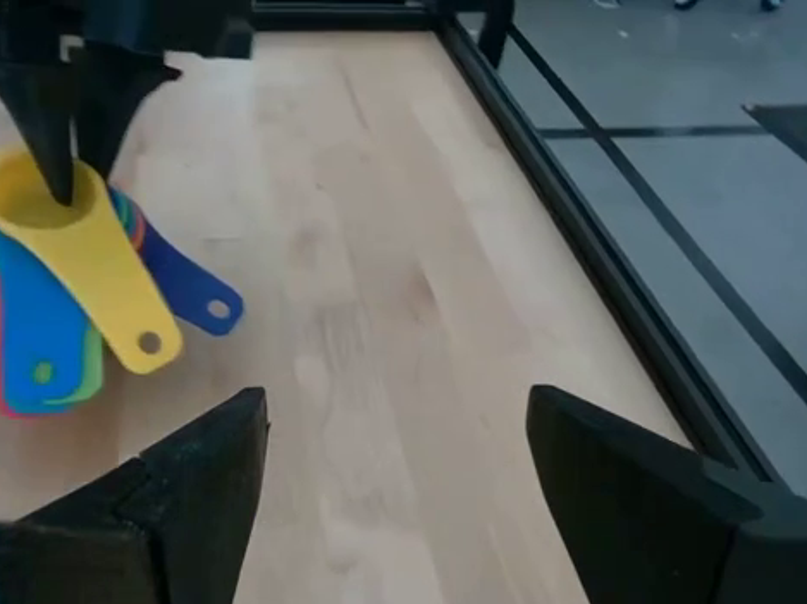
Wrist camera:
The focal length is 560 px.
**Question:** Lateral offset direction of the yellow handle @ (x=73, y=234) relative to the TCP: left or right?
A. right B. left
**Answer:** B.

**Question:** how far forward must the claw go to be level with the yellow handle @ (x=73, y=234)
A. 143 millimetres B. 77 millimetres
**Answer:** A.

